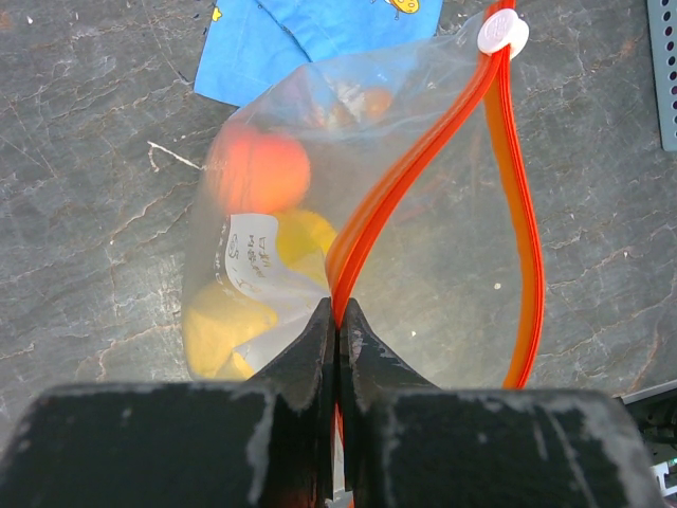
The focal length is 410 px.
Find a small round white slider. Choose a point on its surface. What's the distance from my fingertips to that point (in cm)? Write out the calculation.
Where the fingertips would meet: pixel (338, 306), depth ≈ 14.9 cm
Small round white slider: pixel (504, 29), depth ≈ 14.0 cm
Ahead = object depth - fingertip depth = 14.0 - 14.9 = -0.9 cm
Right of the fingertips ≈ 5.7 cm
Down from the fingertips ≈ -9.6 cm
Straight-line distance = √(ahead² + right² + down²) = √((-0.9)² + 5.7² + (-9.6)²) = 11.2 cm
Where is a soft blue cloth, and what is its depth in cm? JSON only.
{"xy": [261, 39], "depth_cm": 34.9}
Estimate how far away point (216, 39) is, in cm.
34.2
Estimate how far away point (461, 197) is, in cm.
39.6
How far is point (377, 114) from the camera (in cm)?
36.9
